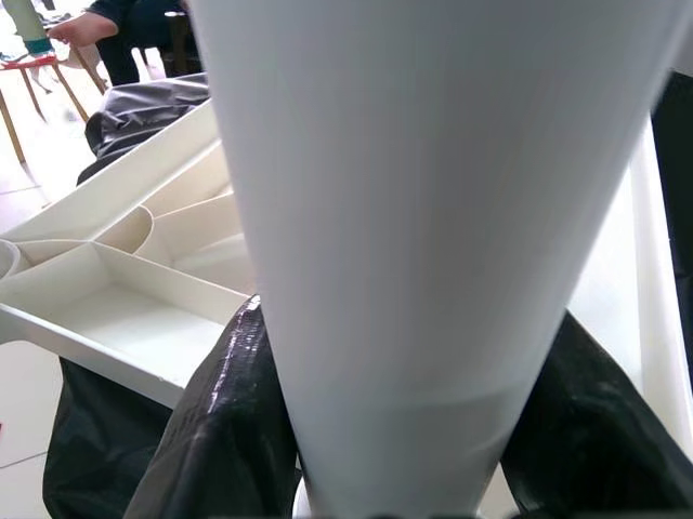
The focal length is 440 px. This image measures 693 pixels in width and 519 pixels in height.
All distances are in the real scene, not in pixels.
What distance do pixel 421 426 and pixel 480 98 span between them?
0.130ft

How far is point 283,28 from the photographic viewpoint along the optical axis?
4.3 cm

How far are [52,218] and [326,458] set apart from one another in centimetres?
19.8

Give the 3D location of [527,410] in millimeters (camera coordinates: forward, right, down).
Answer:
(61, 25, 22)

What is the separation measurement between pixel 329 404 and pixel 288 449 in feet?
0.042

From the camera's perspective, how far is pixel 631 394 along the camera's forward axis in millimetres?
59

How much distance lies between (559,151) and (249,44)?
35mm

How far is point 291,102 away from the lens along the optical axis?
48 millimetres

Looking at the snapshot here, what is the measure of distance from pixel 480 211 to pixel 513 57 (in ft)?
0.054

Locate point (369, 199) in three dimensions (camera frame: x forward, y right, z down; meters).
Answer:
(0.051, 0.002, -0.006)

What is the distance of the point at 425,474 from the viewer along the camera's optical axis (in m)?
0.061

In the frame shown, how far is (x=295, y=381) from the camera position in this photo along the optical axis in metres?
0.059

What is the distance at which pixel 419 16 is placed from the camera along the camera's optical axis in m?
0.039

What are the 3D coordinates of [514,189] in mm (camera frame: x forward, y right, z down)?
(50, 19, -7)

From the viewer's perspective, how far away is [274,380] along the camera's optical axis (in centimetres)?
6.1

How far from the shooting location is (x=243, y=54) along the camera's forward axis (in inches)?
1.87

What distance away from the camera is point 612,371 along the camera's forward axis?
0.060 metres

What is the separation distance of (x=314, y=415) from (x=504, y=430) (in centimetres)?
2.7
